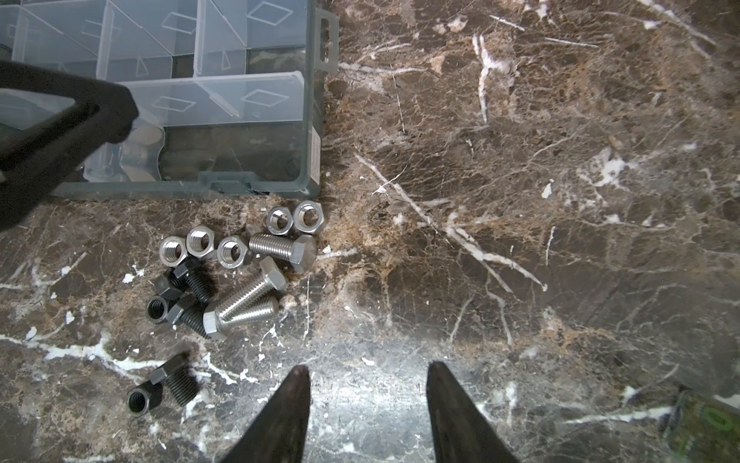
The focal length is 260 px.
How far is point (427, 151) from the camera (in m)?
0.209
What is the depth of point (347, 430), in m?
0.195
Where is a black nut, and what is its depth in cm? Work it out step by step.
Location: (170, 288)
Edges: (160, 275), (178, 298)
Apparent span = √((178 − 160)² + (298 − 275)²) = 29 px
Actual span ≈ 2.2 cm
Distance from the camera = focal length × actual span ÷ apparent span = 260 × 2.2 ÷ 29 = 19.7 cm
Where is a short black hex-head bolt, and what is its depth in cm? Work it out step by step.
Location: (170, 373)
Edges: (164, 363), (190, 401)
Apparent span = √((190 − 164)² + (401 − 363)²) = 46 px
Actual span ≈ 3.4 cm
Distance from the camera = focal length × actual span ÷ apparent span = 260 × 3.4 ÷ 46 = 19.2 cm
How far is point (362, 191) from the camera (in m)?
0.211
